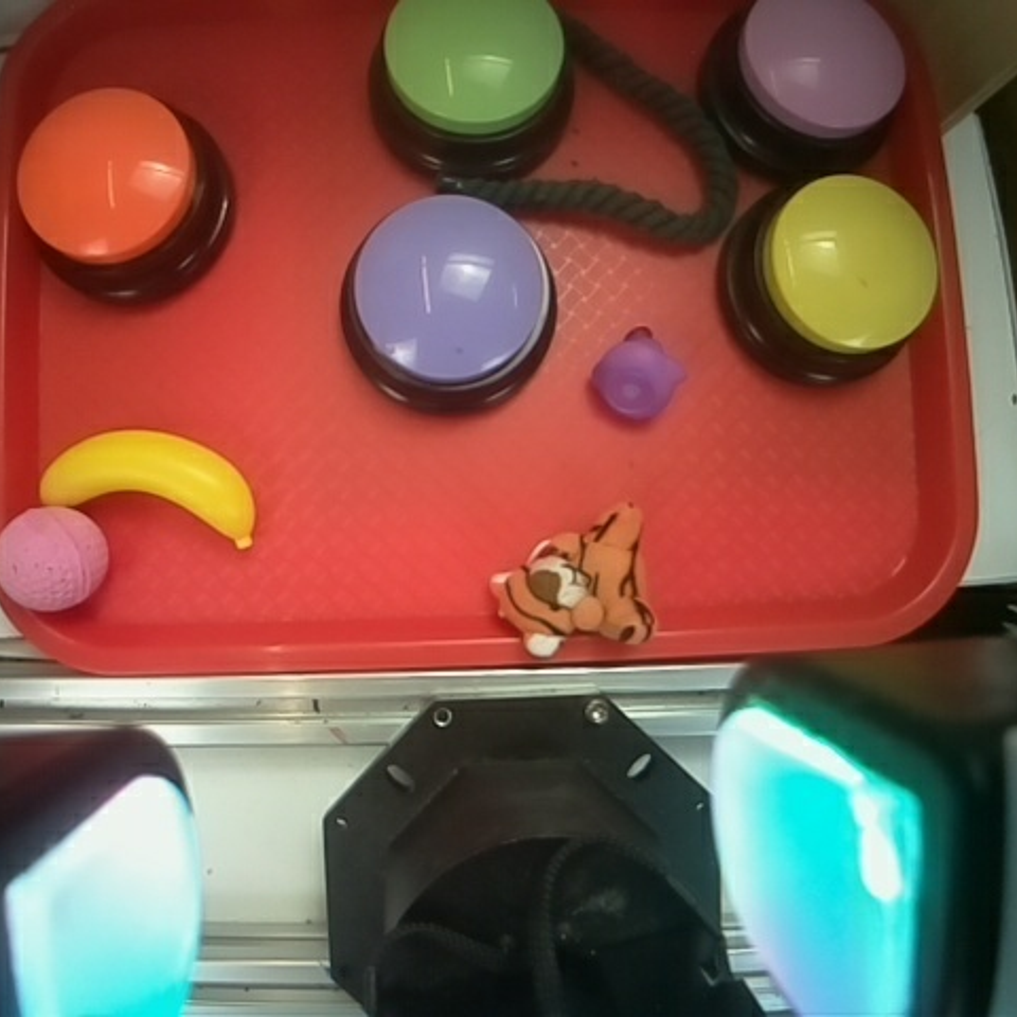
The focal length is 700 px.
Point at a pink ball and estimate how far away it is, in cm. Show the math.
Location: (49, 556)
Edge pixels: (50, 507), (50, 613)
Apparent span = 613 - 507 = 106 px
True span ≈ 4.0 cm
Depth = focal length × true span / apparent span = 700 × 4.0 / 106 = 26.4 cm
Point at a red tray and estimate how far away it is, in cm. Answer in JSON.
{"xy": [308, 615], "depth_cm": 28.1}
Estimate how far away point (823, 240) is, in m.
0.260
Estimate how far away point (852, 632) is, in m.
0.275
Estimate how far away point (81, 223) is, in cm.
25.2
